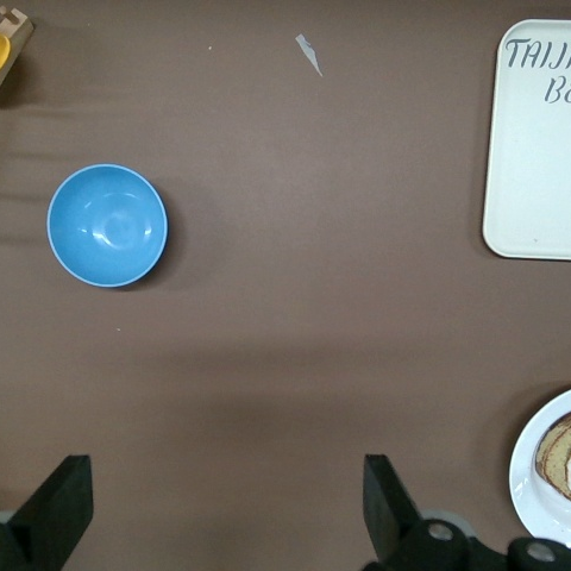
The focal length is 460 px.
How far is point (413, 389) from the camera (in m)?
0.557
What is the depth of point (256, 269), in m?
0.553
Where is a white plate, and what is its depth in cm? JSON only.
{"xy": [548, 516], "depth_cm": 54.1}
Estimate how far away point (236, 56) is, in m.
0.533
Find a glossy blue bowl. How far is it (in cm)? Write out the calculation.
Pixel: (107, 219)
Edge pixels: (63, 182), (150, 268)
Apparent span = sqrt((150 - 63)^2 + (268 - 182)^2) = 122 px
Real span ≈ 13.5 cm
Depth = focal length * real span / apparent span = 460 * 13.5 / 122 = 50.9 cm
